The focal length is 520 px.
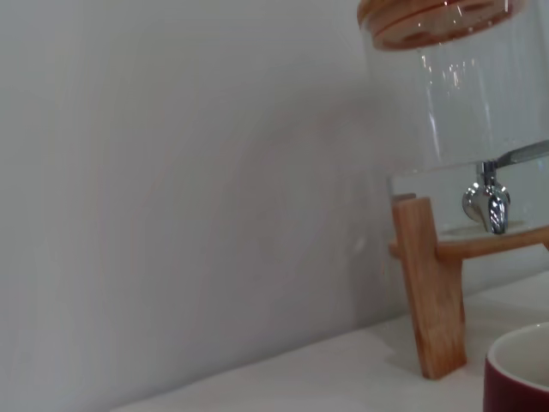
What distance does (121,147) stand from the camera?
48.7cm

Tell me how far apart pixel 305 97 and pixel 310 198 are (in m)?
0.109

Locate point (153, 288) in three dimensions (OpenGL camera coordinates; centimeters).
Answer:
(-10.9, -7.6, -49.6)

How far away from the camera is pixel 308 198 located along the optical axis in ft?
1.842

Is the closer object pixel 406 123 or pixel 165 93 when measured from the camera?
pixel 165 93

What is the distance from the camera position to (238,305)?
529 mm

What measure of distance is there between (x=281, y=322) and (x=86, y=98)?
291 millimetres

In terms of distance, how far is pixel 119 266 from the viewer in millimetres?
485

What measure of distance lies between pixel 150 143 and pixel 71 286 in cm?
14.8

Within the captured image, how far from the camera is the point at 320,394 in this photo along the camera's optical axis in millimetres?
420

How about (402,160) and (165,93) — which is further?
(402,160)

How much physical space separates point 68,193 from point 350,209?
0.292m

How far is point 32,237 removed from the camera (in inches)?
18.01

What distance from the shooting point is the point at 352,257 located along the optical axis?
0.581 metres

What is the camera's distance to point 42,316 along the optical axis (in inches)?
18.09

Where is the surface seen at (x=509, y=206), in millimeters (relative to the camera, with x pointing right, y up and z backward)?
(174, 2, -381)

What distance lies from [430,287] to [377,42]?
9.00 inches

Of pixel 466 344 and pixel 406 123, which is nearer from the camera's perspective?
pixel 466 344

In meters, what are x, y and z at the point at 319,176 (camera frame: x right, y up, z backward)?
(0.055, 0.035, -0.567)

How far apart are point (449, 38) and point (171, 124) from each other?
264mm

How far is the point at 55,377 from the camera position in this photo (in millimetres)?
462
